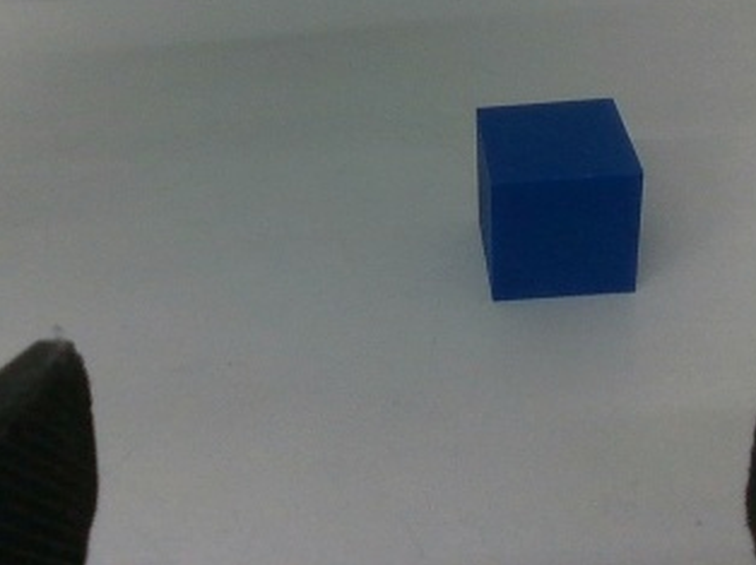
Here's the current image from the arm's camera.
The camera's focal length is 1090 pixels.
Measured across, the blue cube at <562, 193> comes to 2.1 inches.
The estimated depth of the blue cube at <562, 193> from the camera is 14.1 inches.
